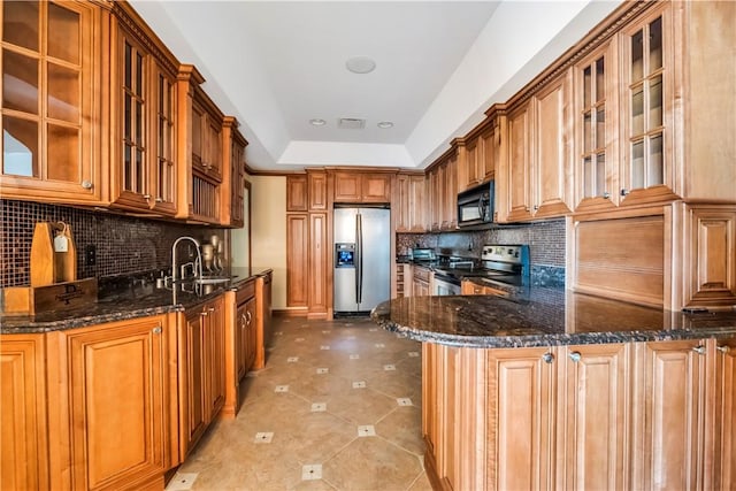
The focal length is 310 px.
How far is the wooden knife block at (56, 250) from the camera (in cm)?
142.8
